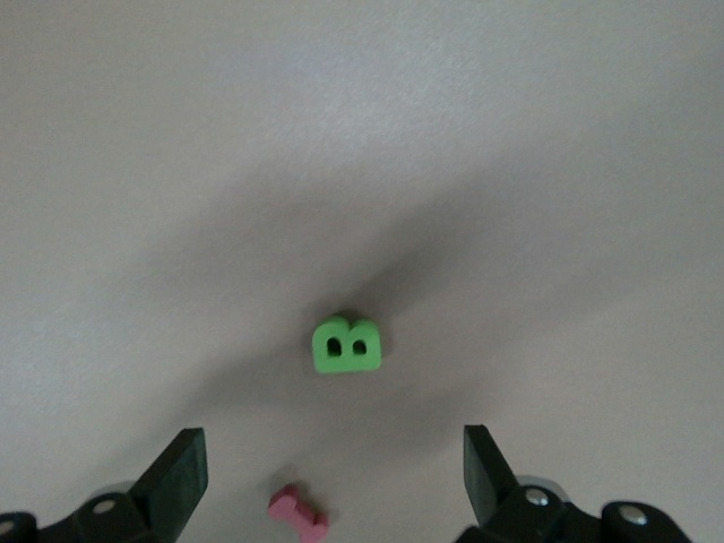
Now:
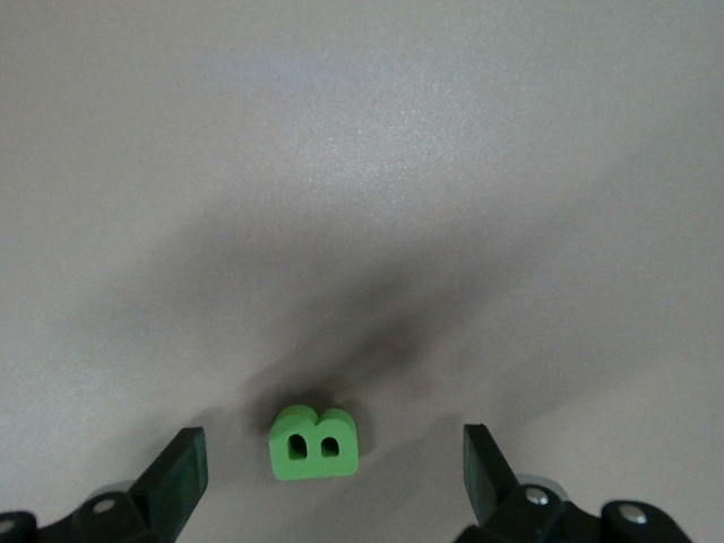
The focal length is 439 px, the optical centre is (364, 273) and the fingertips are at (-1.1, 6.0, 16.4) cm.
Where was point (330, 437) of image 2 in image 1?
[360, 340]
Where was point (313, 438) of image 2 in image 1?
[347, 340]
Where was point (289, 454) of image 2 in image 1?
[327, 352]
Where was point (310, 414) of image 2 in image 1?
[344, 322]
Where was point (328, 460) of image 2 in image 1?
[358, 358]
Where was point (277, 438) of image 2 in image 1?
[319, 340]
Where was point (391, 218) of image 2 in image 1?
[411, 169]
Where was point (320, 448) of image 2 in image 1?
[352, 348]
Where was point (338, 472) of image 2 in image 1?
[366, 367]
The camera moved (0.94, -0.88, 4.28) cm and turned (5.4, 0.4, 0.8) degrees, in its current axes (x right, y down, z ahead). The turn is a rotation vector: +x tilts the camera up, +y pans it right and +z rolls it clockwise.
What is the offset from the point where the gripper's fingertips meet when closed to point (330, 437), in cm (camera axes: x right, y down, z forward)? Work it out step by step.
Match in image 1: (360, 340)
Lens distortion: small
With the camera's turn undone = (360, 340) rotated by (-5.4, -0.4, -0.8) degrees = (358, 383)
Shift in y = 383 - 437 = -54 px
Pixels from centre = 383 - 273 = 110 px
Depth = (focal length · move down - pixels from centre · move ahead) / shift = (439 · (-0.88) - 110 · 4.28) / (-54) = (-386.32 - 470.8) / (-54) = -857.12 / (-54) = 15.9 cm
Right of the camera = (x - centre x) · depth / focal length = (330 - 364) · 15.9 / 439 = -1.2 cm
Down from the camera = (y - centre y) · depth / focal length = (437 - 273) · 15.9 / 439 = 5.9 cm
Offset = (right, down, depth) - fingertips = (-1.2, 5.9, 15.9) - (-1.1, 6.0, 16.4) = (-0.1, -0.1, -0.5) cm
Would the fingertips close on that exact spot? yes
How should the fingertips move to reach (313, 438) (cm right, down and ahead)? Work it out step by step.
Match in image 1: (347, 340)
Lens distortion: small
With the camera's turn undone = (347, 340) rotated by (-5.4, -0.4, -0.8) degrees = (345, 383)
Shift in y = 383 - 438 = -55 px
Pixels from centre = 383 - 273 = 110 px
Depth = (focal length · move down - pixels from centre · move ahead) / shift = (439 · (-0.88) - 110 · 4.28) / (-55) = (-386.32 - 470.8) / (-55) = -857.12 / (-55) = 15.6 cm
Right of the camera = (x - centre x) · depth / focal length = (313 - 364) · 15.6 / 439 = -1.8 cm
Down from the camera = (y - centre y) · depth / focal length = (438 - 273) · 15.6 / 439 = 5.9 cm
Offset = (right, down, depth) - fingertips = (-1.8, 5.9, 15.6) - (-1.1, 6.0, 16.4) = (-0.7, -0.1, -0.8) cm
Would the fingertips close on that exact spot? yes
